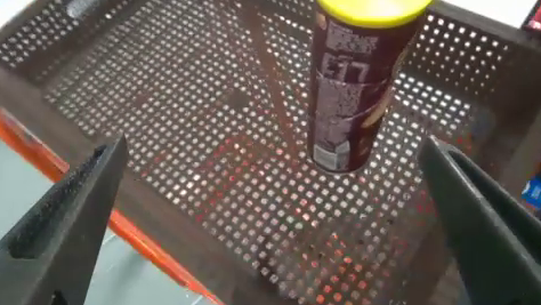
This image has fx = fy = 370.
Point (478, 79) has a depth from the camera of 423 millimeters.
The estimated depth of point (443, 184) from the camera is 114 millimeters.
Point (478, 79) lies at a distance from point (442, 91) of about 37 millimeters.
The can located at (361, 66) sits 283 millimeters from the camera.
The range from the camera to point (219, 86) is 468 millimeters.
